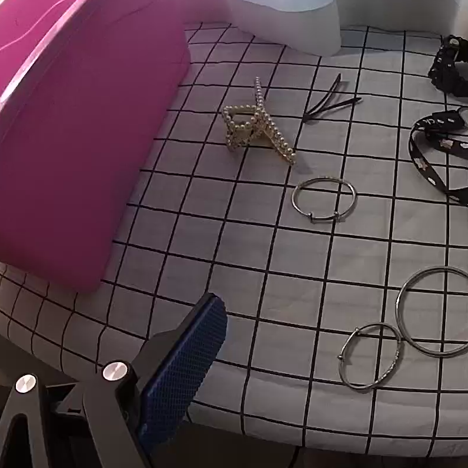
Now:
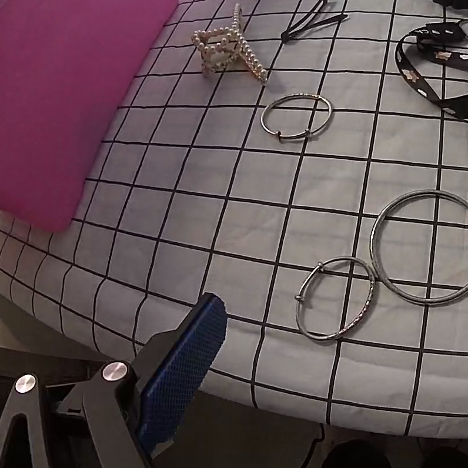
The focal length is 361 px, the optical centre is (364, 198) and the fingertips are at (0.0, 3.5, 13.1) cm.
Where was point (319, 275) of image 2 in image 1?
[355, 338]
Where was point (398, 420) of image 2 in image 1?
[422, 445]
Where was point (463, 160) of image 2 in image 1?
[465, 240]
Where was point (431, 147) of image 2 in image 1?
[440, 229]
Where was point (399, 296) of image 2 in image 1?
[420, 351]
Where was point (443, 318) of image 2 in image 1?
[454, 366]
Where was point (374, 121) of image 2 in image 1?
[392, 205]
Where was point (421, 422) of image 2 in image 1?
[440, 445]
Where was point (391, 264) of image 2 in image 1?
[413, 326]
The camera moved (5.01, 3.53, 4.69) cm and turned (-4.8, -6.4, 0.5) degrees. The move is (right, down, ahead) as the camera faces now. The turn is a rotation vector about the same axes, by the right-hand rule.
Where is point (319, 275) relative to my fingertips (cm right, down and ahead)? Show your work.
Same point in image 1: (355, 338)
Lens distortion: small
With the camera's turn undone = (355, 338) rotated by (4.8, 6.4, -0.5) degrees = (396, 305)
Parallax in x = 396 − 319 = 77 px
Pixels from centre = 396 − 364 = 32 px
Depth = (focal length × move right − pixels from centre × move ahead) / parallax = (361 × 5.01 − 32 × 4.69) / 77 = (1808.61 − 150.08) / 77 = 1658.53 / 77 = 21.5 cm
Right of the camera = (x − centre x) × depth / focal length = (319 − 364) × 21.5 / 361 = -2.7 cm
Down from the camera = (y − centre y) × depth / focal length = (275 − 198) × 21.5 / 361 = 4.6 cm
Offset = (right, down, depth) − fingertips = (-2.7, 4.6, 21.5) − (0.0, 3.5, 13.1) = (-2.7, 1.1, 8.4) cm
Between the fingers? no
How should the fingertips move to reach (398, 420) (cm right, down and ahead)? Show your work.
Same point in image 1: (422, 445)
Lens distortion: too large to triangulate
Estimated depth ≈ 17.8 cm
Right of the camera ≈ 1.9 cm
Down from the camera ≈ 12.7 cm
Offset = (right, down, depth) − fingertips = (1.9, 12.7, 17.8) − (0.0, 3.5, 13.1) = (1.9, 9.2, 4.7) cm
Between the fingers? no
